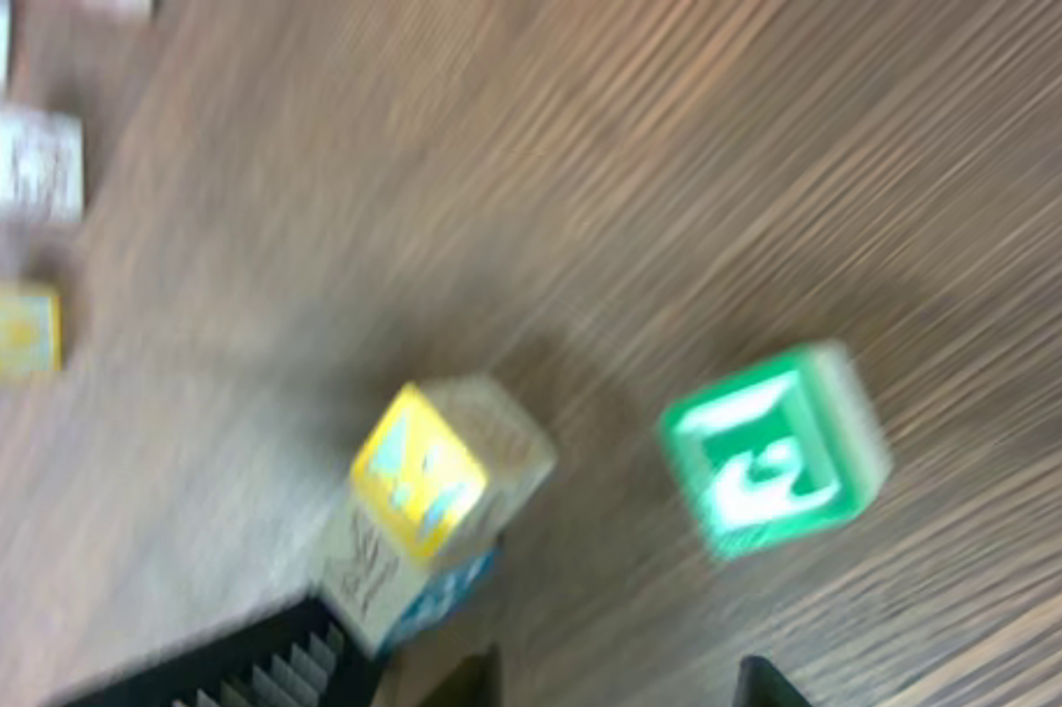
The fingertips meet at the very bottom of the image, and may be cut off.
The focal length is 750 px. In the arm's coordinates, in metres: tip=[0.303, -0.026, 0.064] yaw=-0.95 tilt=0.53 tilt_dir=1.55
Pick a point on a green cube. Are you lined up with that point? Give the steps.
Green cube: at (775, 448)
Going straight down, the gripper lands at: (767, 539)
Error right in the picture ≈ 0.009 m
Error up in the picture ≈ 0.024 m
Picture right, in the arm's axes = (cos(yaw), sin(yaw)) = (cos(-0.95), sin(-0.95)) = (0.582, -0.813)
Picture up, in the arm's axes = (-sin(yaw), cos(yaw)) = (0.813, 0.582)
Move = error right × picture right + error up × picture up = 0.009 × (0.582, -0.813) + 0.024 × (0.813, 0.582) = (0.025, 0.007) m
New position = tip + move = (0.303, -0.026) + (0.025, 0.007) = (0.328, -0.019) m
Distance to move = √(0.025² + 0.007²) = 0.026 m
Lined up (within 0.02 m)? 0.026 ≥ 0.02, so no
